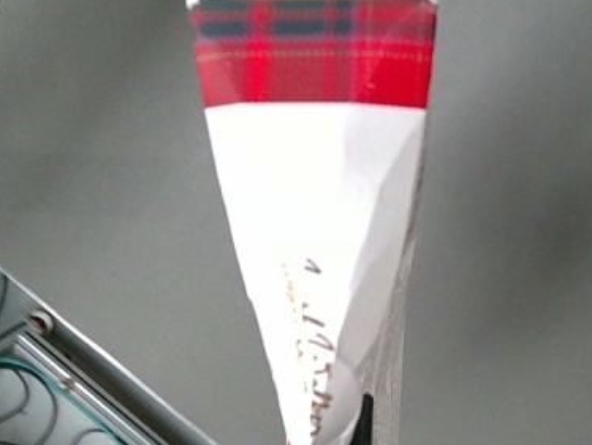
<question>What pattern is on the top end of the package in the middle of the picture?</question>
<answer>Red and green tartan plaid</answer>
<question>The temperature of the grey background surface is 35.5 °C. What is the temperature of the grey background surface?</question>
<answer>The grey background surface is at 35.5 °C.</answer>
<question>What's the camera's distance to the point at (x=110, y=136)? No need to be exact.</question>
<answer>The estimated depth of the point at (x=110, y=136) from the camera is 57 centimeters.</answer>
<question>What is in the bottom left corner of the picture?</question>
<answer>It is part of a metal frame with thin, curved cable-like lines beside it.</answer>
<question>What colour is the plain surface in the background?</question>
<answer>Grey</answer>
